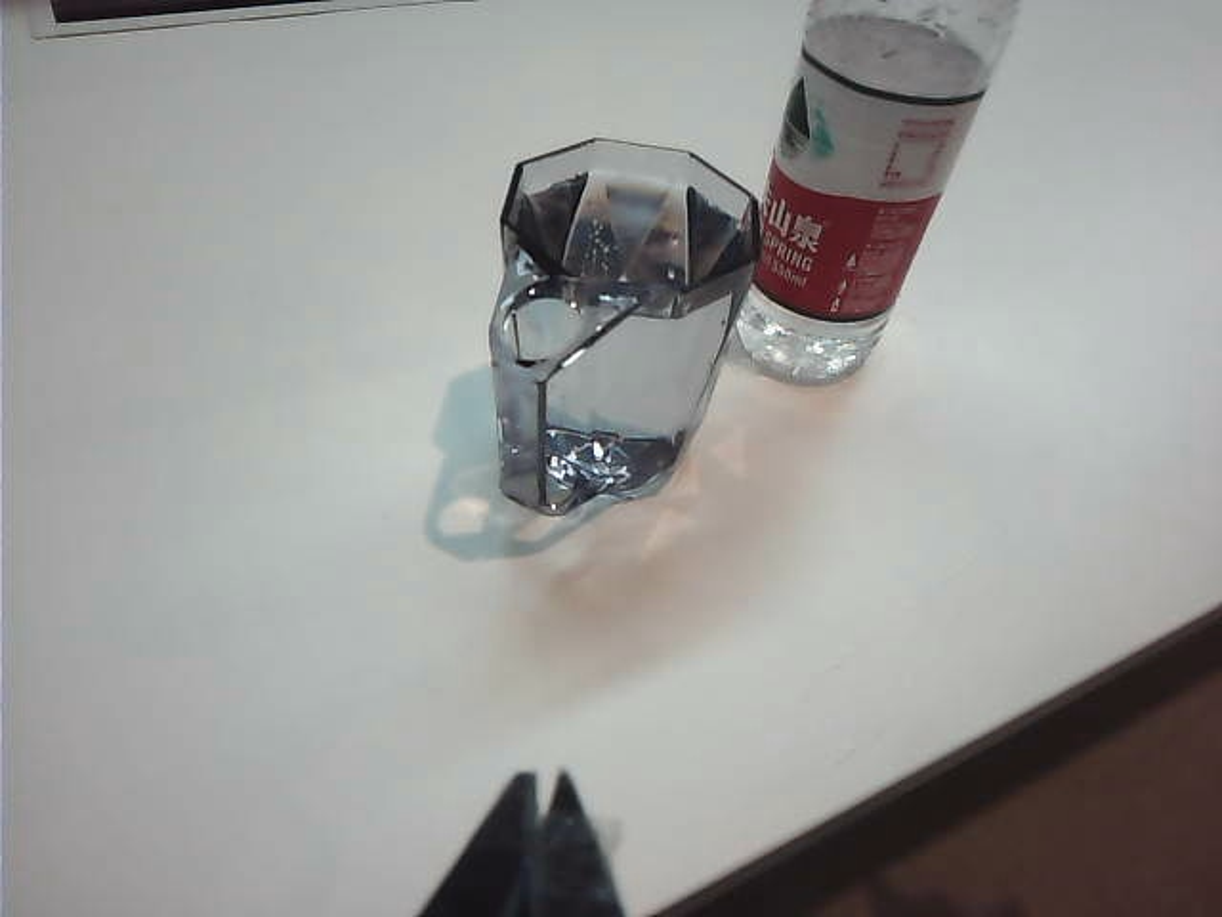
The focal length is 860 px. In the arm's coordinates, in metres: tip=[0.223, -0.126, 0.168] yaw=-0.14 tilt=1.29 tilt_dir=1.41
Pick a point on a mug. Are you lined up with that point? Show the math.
Mug: pixel (615, 325)
Spot straight below the gripper: below the picture
Gap right in the picture ≈ 0.008 m
Gap up in the picture ≈ 0.162 m
Picture right, in the arm's axes = (cos(yaw), sin(yaw)) = (cos(-0.14), sin(-0.14)) = (0.990, -0.140)
Picture up, in the arm's axes = (-sin(yaw), cos(yaw)) = (0.140, 0.990)
Move = gap right · picture right + gap up · picture up = 0.008 · (0.990, -0.140) + 0.162 · (0.140, 0.990) = (0.031, 0.159) m
Target = tip + move = (0.223, -0.126) + (0.031, 0.159) = (0.254, 0.033) m
Length of the move = √(0.031² + 0.159²) = 0.162 m
Lined up (within 0.02 m)? 0.162 ≥ 0.02, so no
